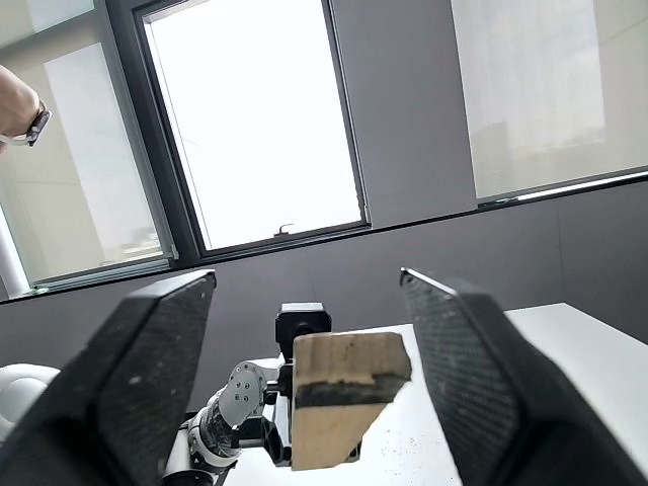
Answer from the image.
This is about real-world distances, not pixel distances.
### distance the spot at pixel [357, 381] and the spot at pixel [201, 239]
~162.6 cm

### Order the spot at pixel [250, 391] and the spot at pixel [201, 239] by distance to the camera: which is closest?
the spot at pixel [250, 391]

### What is the direct line distance between the spot at pixel [308, 317] and the spot at pixel [291, 399]?
~9.3 cm

### Depth-wise, which is further back, the spot at pixel [398, 378] or the spot at pixel [308, 317]?
the spot at pixel [308, 317]

### Say the depth of the spot at pixel [357, 381].
~11.3 cm

### Measured from the camera, is the spot at pixel [291, 399] farther than the spot at pixel [392, 451]?
no

### How much distance lies between the spot at pixel [398, 378] and the spot at pixel [392, 451], point to point?
~45.4 cm

